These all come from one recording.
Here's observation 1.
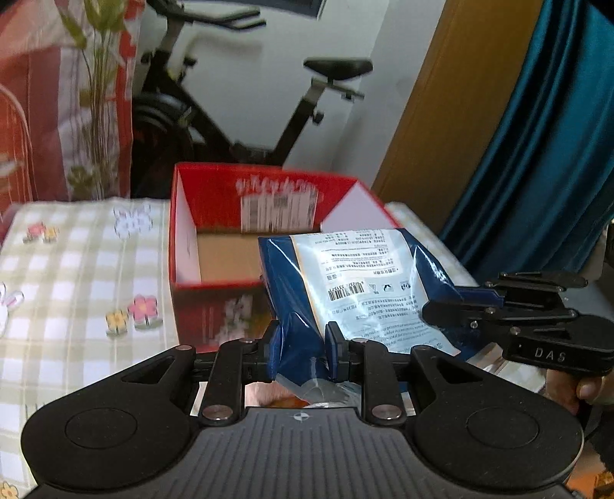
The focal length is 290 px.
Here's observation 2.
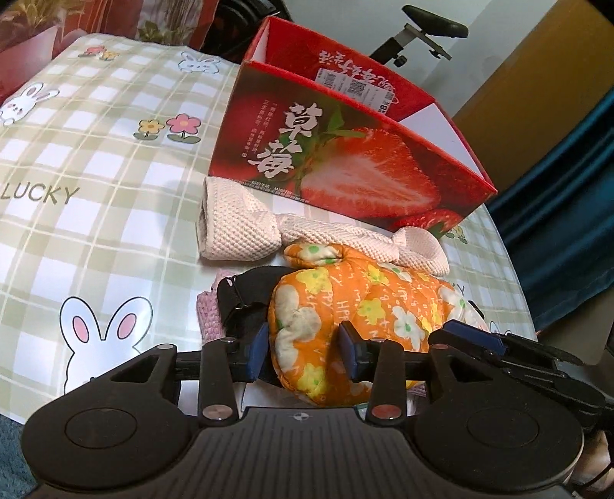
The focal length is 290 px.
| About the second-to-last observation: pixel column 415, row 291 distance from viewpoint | 0.190 m |
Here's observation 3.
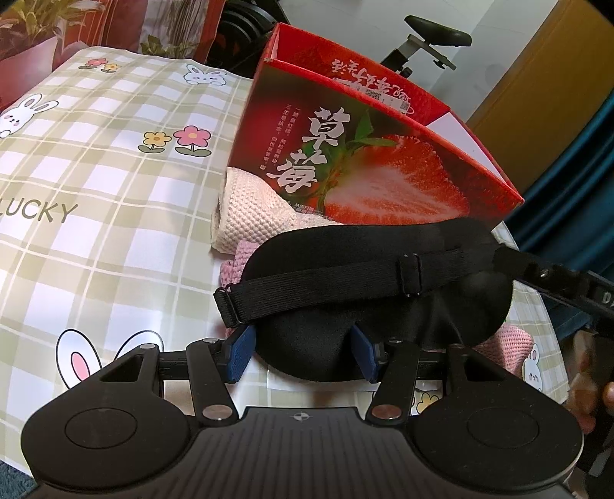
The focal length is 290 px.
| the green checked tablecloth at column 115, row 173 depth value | 0.209 m |
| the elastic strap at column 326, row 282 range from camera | 0.139 m |
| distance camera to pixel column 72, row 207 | 0.174 m |
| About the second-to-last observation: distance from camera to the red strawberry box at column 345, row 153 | 0.247 m |
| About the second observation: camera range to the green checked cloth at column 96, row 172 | 0.211 m |
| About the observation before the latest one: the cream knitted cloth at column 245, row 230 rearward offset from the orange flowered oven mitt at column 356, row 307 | 0.044 m |
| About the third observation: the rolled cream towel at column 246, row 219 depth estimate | 0.192 m |
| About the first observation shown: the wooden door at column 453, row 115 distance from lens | 0.674 m |
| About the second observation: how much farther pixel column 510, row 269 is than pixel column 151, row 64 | 0.155 m |
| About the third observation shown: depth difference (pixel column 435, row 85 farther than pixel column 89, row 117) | 0.807 m |
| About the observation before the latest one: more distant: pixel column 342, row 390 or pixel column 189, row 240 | Pixel column 189, row 240 |
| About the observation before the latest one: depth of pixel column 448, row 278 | 0.355 m |
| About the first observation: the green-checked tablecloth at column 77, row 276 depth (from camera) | 0.319 m |
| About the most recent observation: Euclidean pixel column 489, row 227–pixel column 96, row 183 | 0.414 m |
